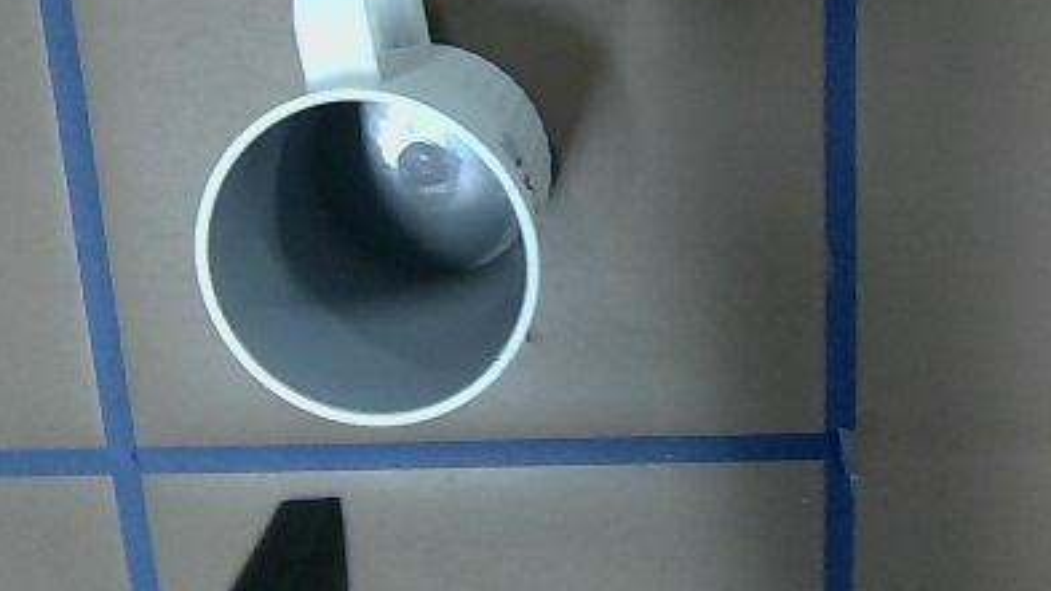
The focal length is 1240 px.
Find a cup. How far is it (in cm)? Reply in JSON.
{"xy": [365, 220], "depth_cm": 39.6}
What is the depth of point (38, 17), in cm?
38.6
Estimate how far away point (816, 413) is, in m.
0.411
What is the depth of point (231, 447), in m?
0.421
